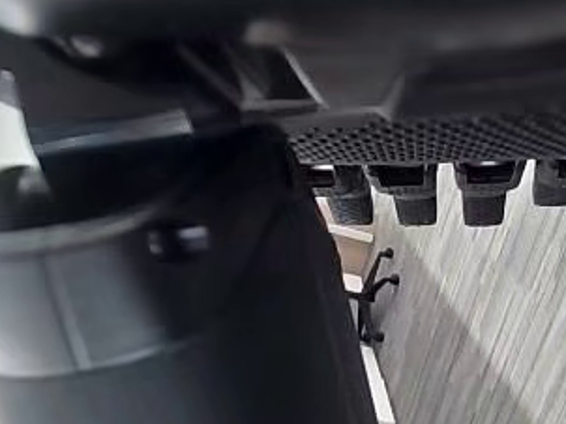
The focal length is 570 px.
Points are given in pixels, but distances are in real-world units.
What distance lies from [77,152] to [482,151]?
5.1cm

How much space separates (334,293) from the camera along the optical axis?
0.070 m

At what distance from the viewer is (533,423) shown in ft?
4.041

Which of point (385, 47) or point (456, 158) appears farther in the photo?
point (456, 158)

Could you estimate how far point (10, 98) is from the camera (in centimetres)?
5.7

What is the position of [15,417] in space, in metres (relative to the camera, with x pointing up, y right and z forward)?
(-0.019, -0.024, 0.057)

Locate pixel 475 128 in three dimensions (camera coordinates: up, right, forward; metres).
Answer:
(0.011, 0.024, 0.071)

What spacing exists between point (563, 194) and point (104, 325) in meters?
0.099

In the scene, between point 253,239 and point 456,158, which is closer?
point 253,239

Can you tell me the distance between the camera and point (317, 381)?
0.063m

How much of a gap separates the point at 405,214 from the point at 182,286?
0.096 meters

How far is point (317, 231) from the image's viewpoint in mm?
68

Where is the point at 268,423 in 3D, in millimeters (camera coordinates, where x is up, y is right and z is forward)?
(-22, -2, 58)

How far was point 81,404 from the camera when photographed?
0.179ft

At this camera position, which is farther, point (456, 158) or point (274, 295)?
point (456, 158)

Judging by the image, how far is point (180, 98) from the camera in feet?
0.184

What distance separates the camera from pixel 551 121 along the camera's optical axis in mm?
61

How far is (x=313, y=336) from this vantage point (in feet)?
0.209

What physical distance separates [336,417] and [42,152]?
40mm
